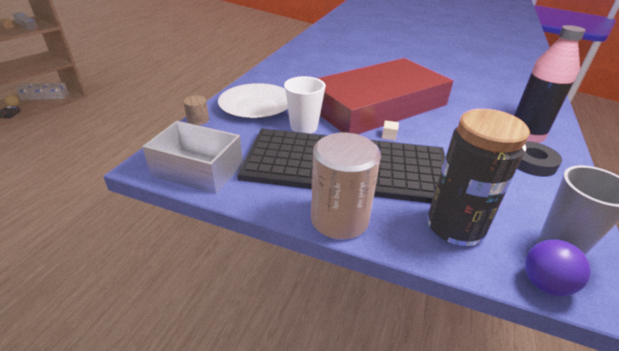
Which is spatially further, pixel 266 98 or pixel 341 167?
pixel 266 98

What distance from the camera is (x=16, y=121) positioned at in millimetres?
1840

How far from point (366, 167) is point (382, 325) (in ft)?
2.574

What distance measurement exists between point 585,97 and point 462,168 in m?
2.434

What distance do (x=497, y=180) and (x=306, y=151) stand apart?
27.6 cm

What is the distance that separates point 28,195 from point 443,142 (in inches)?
60.04

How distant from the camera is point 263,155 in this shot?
559 millimetres

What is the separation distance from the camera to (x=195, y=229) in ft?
4.244

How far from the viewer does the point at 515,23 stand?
48.04 inches

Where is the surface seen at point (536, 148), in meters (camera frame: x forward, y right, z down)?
(0.585, 0.360, -0.043)

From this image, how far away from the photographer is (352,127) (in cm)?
62.1

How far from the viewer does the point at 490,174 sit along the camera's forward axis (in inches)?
14.63

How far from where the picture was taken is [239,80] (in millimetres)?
805

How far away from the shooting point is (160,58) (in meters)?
2.552

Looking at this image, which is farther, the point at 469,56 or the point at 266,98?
the point at 469,56

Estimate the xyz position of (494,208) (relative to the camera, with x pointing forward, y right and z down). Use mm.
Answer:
(405, 203, 36)

